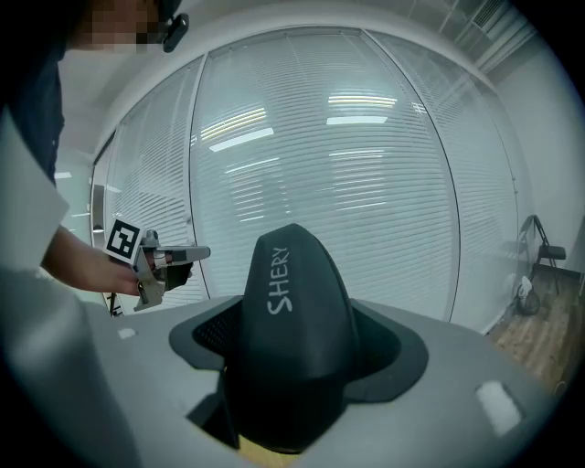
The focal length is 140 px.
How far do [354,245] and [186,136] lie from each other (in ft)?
2.856

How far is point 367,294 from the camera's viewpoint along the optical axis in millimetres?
441

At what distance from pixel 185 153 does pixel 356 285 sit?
2.939 ft

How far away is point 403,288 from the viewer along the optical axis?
42.5 centimetres

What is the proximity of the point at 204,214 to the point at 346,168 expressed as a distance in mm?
550

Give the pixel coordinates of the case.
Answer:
(288, 321)

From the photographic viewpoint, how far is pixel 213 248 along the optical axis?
0.490m

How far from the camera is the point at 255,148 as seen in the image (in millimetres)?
454

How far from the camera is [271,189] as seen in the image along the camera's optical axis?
0.456 m

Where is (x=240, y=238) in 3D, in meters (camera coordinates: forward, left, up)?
(0.476, 0.186, -0.017)

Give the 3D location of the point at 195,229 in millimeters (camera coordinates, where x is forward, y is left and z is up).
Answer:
(495, 396, 14)

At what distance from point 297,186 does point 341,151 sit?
200 mm

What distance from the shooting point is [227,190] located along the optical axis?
472 millimetres

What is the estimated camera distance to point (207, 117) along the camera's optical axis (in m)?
0.471

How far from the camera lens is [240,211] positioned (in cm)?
47.1
